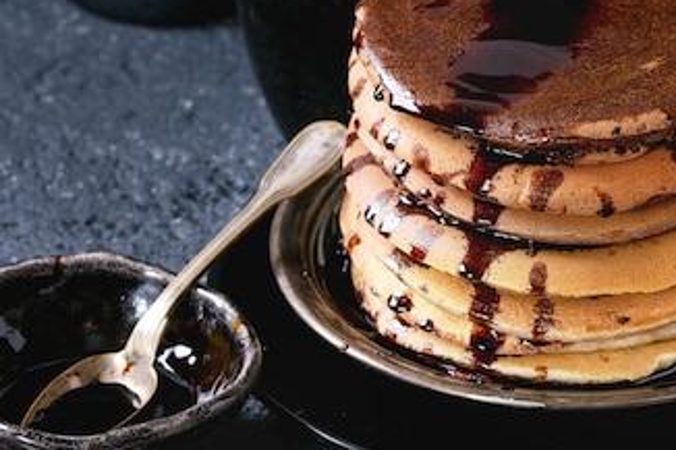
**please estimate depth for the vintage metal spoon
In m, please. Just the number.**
0.744

